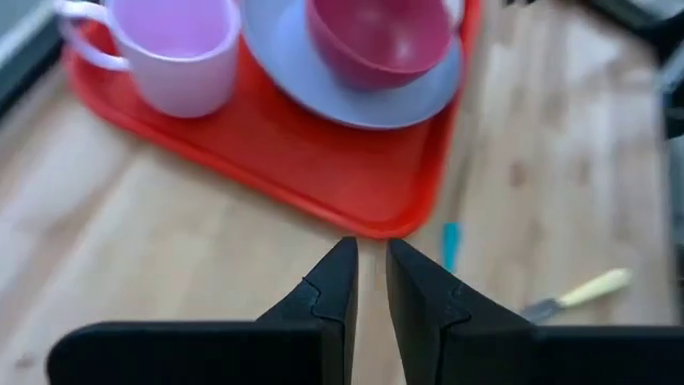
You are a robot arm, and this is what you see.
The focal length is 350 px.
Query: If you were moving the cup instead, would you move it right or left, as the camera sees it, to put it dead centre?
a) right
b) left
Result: a
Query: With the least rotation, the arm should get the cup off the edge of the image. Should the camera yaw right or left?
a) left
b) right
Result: b
